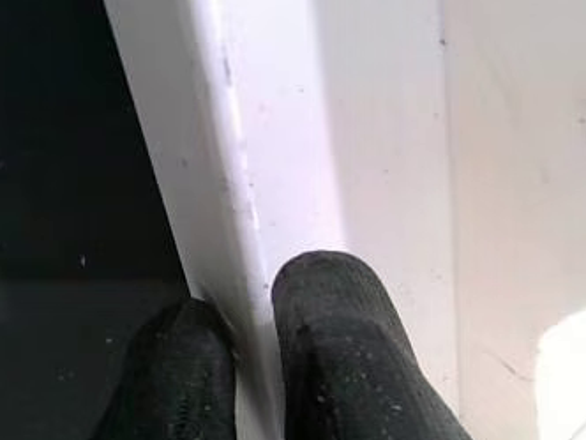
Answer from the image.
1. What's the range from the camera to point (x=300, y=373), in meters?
0.072
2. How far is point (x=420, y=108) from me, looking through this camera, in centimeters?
14.2
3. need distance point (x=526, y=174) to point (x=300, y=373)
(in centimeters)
8.7
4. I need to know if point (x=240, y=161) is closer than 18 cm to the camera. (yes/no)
yes
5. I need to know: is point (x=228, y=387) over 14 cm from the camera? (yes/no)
no
